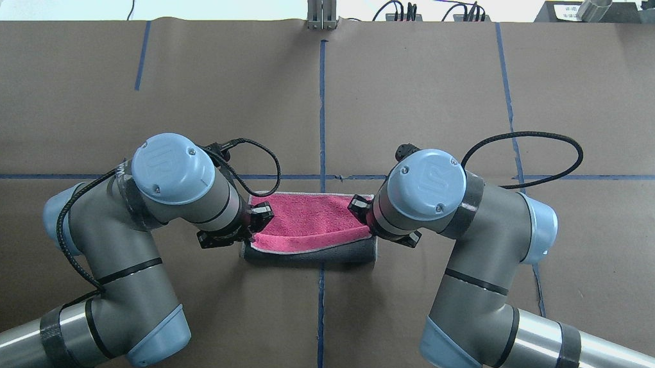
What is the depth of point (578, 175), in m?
0.899
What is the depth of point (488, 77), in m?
0.986
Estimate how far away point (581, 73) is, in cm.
98.7
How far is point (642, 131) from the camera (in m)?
0.939
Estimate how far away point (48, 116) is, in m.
0.939
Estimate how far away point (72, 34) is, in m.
1.023
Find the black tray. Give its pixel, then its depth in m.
(551, 12), 1.105 m
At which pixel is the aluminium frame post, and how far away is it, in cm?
(321, 14), 99.2 cm
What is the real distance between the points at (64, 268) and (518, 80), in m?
0.995
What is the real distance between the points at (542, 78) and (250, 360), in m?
0.848
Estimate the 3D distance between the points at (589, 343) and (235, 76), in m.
0.835
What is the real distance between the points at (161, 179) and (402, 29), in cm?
77.6
